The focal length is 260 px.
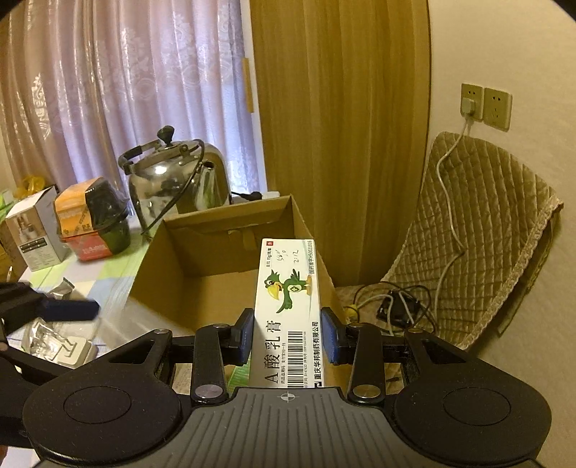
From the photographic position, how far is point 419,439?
3.9cm

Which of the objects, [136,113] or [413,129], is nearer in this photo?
[413,129]

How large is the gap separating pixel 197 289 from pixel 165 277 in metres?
0.08

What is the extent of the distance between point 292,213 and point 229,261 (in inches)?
5.37

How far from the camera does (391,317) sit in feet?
2.39

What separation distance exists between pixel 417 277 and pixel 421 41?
717mm

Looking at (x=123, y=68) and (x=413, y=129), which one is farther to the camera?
(x=123, y=68)

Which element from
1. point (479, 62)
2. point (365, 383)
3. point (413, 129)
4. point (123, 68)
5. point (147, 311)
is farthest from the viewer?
point (123, 68)

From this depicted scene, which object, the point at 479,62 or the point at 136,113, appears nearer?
the point at 479,62

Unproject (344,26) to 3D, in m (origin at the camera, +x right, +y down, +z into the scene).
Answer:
(0.144, -0.568, 0.494)

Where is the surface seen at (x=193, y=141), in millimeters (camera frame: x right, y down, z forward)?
(-199, -230, 513)

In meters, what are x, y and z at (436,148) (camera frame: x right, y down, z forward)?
(0.396, -0.272, 0.602)

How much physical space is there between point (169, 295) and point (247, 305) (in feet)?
0.40

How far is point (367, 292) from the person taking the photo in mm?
840

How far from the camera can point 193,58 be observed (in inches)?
43.36

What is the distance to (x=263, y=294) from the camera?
14.6 centimetres

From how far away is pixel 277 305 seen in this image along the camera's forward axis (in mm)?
141

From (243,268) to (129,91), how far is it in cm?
138.0

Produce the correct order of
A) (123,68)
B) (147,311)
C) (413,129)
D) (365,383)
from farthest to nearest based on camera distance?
(123,68) → (413,129) → (147,311) → (365,383)

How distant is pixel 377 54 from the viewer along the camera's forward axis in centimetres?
54.7

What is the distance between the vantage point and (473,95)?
0.46 meters

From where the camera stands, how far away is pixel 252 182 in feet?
5.21

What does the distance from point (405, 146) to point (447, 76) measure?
26.5 cm
